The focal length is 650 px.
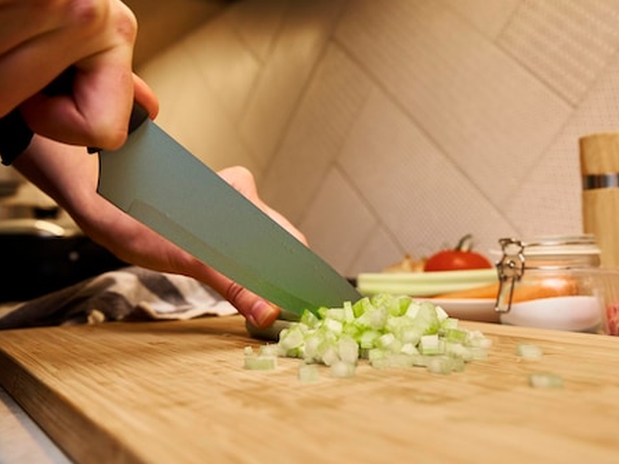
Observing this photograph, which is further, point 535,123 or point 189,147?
point 189,147

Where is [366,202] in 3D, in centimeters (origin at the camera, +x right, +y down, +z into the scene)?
(15, -8, 174)

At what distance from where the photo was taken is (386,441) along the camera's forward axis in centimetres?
35

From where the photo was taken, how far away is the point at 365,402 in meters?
0.44

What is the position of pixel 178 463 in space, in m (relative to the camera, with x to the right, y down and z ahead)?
(-0.06, 0.11, 0.32)

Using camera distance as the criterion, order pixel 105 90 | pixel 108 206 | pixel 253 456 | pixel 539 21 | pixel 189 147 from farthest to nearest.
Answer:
1. pixel 189 147
2. pixel 539 21
3. pixel 108 206
4. pixel 105 90
5. pixel 253 456

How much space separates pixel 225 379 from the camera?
0.53 m

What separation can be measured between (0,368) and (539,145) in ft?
3.34

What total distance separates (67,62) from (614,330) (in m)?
0.65

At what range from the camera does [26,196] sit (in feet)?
10.3

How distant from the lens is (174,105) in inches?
113

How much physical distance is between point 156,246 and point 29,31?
18.2 inches

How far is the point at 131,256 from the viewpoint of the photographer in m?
0.89

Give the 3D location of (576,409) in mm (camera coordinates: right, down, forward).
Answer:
(165, 110, 394)

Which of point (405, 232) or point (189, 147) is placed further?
point (189, 147)

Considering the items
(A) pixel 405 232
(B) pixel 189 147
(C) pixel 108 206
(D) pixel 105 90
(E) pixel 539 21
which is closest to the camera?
(D) pixel 105 90

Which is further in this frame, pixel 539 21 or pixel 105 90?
pixel 539 21

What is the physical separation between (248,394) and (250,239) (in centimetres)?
24

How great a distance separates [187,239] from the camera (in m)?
0.66

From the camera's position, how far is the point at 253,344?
0.76 metres

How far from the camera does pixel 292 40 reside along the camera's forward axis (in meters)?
2.07

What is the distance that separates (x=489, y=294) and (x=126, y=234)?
0.52 metres

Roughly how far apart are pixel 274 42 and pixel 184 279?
1237mm
